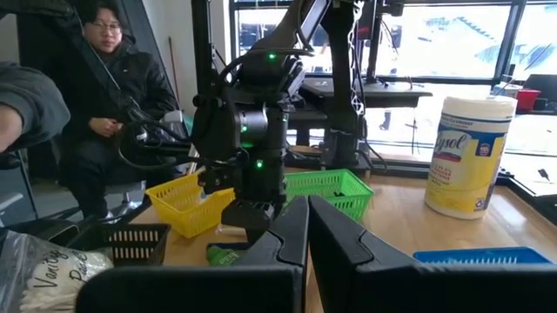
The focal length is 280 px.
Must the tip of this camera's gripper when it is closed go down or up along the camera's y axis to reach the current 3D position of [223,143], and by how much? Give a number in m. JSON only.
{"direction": "up", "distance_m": 0.033}

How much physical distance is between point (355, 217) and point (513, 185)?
1.293 feet

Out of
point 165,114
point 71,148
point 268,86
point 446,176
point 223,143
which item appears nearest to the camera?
point 223,143

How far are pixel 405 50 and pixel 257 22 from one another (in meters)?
1.712

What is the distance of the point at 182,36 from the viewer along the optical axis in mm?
3072

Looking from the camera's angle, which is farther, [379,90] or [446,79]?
[446,79]

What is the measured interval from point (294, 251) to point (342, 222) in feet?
0.070

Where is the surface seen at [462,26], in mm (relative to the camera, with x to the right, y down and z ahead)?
(1862, -1358, 2919)

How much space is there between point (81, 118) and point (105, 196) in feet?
1.446

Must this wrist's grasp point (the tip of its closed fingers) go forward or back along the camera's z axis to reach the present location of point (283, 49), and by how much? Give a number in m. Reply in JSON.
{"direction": "forward", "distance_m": 0.228}

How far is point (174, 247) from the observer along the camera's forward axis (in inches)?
16.34

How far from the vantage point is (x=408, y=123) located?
322.5cm

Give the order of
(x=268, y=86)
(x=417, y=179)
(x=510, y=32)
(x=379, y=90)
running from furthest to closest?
(x=510, y=32)
(x=379, y=90)
(x=417, y=179)
(x=268, y=86)

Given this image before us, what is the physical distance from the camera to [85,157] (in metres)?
1.311

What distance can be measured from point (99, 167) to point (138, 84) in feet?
1.566

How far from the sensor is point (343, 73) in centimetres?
57.8

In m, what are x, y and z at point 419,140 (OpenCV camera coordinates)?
(1.551, -0.186, 3.233)

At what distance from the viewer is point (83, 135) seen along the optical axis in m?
1.428

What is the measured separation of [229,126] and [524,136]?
11.875ft

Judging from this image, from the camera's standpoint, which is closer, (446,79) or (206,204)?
(206,204)

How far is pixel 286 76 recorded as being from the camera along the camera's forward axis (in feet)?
1.088

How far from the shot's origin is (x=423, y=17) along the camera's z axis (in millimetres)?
2979

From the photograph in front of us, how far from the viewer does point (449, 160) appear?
48.4 cm

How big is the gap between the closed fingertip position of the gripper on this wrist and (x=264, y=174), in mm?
239

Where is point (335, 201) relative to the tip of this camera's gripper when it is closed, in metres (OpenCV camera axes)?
(0.074, 0.055, 0.354)

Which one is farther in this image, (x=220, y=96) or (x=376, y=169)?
(x=376, y=169)

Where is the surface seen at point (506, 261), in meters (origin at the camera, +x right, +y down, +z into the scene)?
(0.266, 0.125, 0.333)
